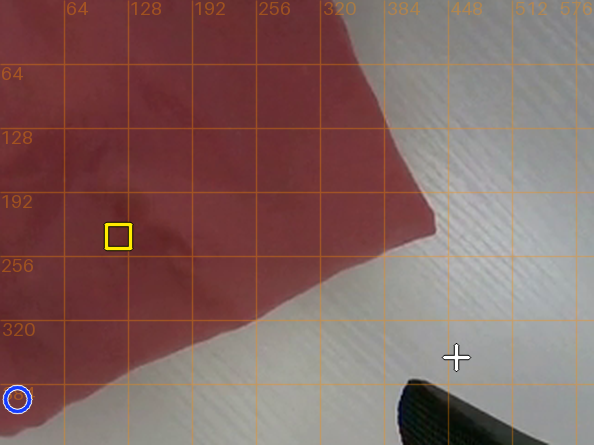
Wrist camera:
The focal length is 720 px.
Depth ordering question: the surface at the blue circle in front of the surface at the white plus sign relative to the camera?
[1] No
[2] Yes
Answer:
[2] Yes
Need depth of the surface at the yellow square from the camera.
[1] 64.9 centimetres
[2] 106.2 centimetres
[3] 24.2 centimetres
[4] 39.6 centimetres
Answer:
[3] 24.2 centimetres
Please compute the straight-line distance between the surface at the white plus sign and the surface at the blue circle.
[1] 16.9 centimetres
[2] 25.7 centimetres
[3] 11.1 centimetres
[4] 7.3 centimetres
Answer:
[1] 16.9 centimetres
